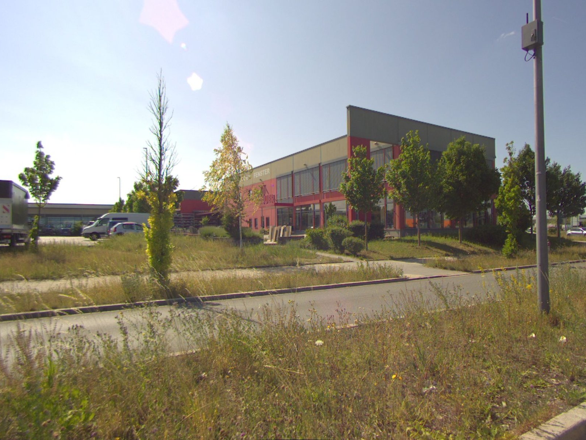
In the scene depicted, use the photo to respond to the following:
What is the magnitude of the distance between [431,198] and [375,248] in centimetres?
557

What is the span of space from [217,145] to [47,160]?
8444 millimetres

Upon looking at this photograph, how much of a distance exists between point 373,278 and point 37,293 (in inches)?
366

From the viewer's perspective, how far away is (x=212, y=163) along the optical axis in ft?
59.9

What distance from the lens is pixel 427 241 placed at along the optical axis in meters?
27.1

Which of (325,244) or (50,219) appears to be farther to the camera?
(50,219)

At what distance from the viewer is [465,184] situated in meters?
25.9

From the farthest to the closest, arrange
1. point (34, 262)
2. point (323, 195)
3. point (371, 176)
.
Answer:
point (323, 195) > point (371, 176) > point (34, 262)

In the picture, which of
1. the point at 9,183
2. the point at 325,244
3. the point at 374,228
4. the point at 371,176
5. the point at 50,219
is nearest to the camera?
the point at 9,183

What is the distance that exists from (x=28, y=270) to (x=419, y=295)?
11.8 metres

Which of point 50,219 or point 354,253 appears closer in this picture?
point 354,253

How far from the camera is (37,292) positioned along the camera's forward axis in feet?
29.7

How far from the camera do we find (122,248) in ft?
55.8

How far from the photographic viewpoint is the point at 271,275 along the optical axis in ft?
39.6

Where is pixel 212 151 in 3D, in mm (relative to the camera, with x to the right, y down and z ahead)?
(-3931, -3221, 17736)

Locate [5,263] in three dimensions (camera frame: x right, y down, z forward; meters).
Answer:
(-9.76, 1.42, 12.37)

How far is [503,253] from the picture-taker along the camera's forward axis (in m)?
19.0

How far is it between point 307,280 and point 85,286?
234 inches

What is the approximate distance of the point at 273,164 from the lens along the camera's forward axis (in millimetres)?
56144

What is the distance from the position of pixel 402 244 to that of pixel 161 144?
758 inches

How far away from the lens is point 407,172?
24.9 meters

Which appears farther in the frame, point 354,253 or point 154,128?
point 354,253

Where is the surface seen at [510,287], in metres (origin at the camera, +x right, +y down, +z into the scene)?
(4.10, 1.22, 6.73)
